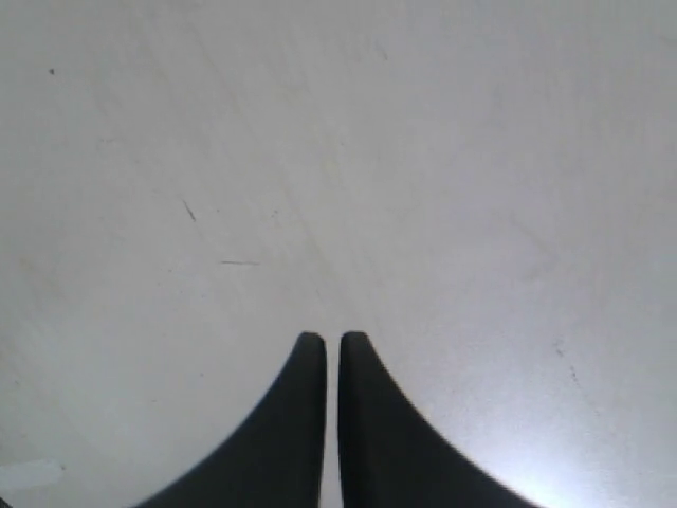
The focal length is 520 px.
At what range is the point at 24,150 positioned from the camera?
172 mm

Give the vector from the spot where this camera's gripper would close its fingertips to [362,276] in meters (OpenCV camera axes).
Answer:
(0.010, -0.015, 0.070)

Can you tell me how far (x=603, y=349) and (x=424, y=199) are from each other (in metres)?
0.096

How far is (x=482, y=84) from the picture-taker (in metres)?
0.149

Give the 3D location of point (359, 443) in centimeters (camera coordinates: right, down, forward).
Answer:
(0.3, 3.0, 7.4)

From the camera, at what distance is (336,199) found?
173mm

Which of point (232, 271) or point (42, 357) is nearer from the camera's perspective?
point (232, 271)

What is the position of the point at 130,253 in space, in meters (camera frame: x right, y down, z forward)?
(-0.076, 0.008, 0.192)

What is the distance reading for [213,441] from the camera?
0.250m

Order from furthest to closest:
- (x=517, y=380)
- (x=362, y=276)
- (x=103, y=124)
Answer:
(x=517, y=380)
(x=362, y=276)
(x=103, y=124)

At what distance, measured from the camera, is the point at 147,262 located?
19.4cm

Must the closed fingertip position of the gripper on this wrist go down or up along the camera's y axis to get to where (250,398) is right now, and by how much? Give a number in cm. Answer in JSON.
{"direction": "down", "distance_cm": 4.2}

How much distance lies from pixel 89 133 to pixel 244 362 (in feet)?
0.354

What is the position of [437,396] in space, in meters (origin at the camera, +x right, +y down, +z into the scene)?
(0.042, 0.070, 0.221)

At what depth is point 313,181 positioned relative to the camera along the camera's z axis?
0.559 feet

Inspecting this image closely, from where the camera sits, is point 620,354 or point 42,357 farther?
point 42,357

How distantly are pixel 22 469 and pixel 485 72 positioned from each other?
294mm

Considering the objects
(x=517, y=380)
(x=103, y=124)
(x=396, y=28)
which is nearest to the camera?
(x=396, y=28)

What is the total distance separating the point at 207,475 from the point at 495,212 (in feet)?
0.431

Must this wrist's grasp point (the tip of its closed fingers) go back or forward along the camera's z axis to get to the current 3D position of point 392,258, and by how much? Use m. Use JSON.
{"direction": "forward", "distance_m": 0.064}

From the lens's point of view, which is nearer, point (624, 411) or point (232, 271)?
point (232, 271)

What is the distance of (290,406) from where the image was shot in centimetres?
8.4

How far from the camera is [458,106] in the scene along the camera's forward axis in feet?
0.502

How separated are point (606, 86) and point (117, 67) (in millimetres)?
140

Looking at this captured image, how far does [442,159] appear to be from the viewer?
0.162 m

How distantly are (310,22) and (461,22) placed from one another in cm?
4.1

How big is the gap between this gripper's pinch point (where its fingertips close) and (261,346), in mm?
99
